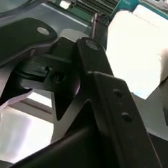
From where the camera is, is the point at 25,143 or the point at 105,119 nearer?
the point at 105,119

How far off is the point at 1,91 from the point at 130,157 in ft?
0.168

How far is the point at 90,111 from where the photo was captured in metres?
0.090

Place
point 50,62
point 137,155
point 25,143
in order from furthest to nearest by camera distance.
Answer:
1. point 25,143
2. point 50,62
3. point 137,155

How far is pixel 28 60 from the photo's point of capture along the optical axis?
4.05 inches

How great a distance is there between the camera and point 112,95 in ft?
0.280

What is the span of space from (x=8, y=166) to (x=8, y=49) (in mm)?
38

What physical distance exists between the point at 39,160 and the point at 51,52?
0.051m

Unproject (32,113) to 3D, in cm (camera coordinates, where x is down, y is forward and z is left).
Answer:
(2.0, 19.1, 3.4)

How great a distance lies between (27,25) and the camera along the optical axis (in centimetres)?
10.5

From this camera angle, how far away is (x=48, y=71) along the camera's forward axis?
0.109 metres

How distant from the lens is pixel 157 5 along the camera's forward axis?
0.926 feet

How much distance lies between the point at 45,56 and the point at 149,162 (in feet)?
0.184

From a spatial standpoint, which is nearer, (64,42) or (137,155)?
(137,155)

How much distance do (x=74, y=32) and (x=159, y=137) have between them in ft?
0.209

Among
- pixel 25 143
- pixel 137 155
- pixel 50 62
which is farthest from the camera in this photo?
pixel 25 143

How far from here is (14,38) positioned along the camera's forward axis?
0.097m

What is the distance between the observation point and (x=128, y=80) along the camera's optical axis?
15.3 centimetres

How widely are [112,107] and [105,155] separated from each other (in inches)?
0.59

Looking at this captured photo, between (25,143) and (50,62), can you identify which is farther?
(25,143)

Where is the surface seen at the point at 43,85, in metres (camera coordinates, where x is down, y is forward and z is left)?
(0.000, 0.111, 0.016)

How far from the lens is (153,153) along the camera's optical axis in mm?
71

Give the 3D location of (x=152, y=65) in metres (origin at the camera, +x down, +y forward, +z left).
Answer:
(-0.010, 0.148, -0.038)
